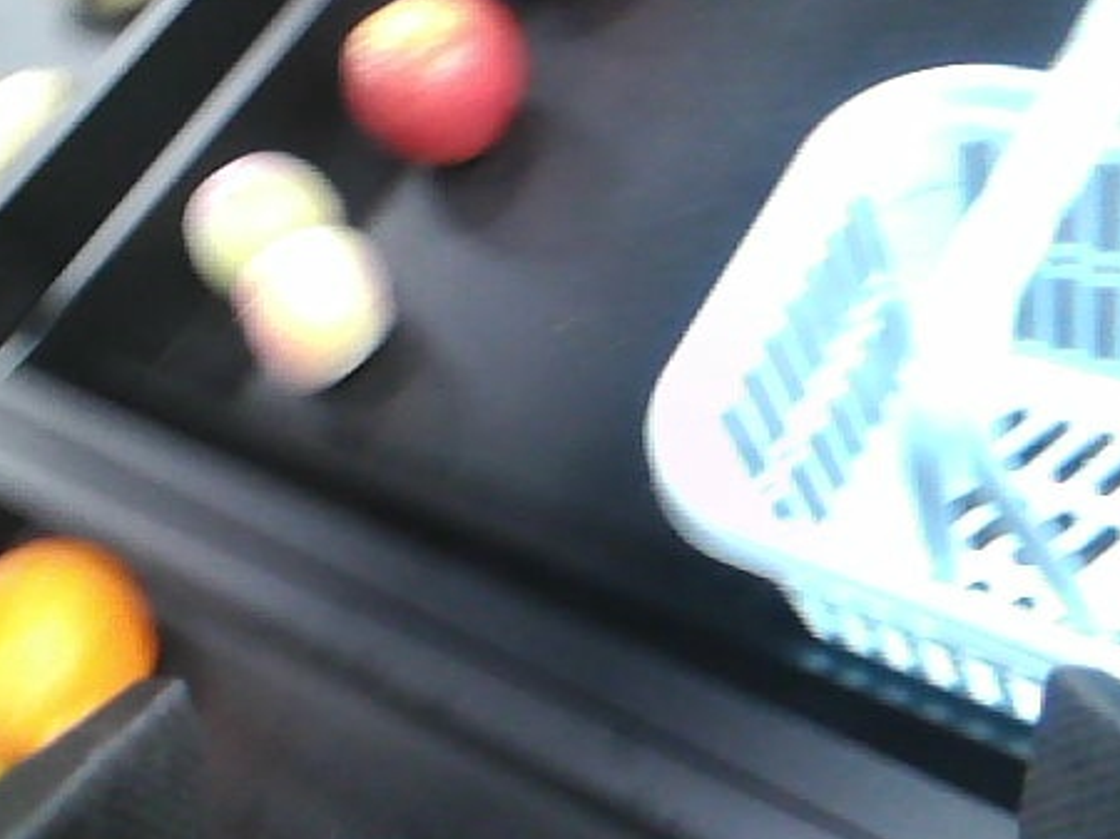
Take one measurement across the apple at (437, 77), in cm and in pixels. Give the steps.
True size ~ 10.6 cm
Edge pixels: (356, 118), (521, 36)
Size in pixels = sqrt((521 - 356)**2 + (118 - 36)**2) = 184 px
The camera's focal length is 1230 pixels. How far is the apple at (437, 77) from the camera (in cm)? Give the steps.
Distance = focal length * true size / size in pixels = 1230 * 10.6 / 184 = 70.9 cm
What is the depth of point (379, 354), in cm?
68.3
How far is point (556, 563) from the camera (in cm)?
52.8
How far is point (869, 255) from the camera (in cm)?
47.8
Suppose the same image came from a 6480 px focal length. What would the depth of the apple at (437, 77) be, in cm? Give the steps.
Distance = focal length * true size / size in pixels = 6480 * 10.6 / 184 = 373.3 cm
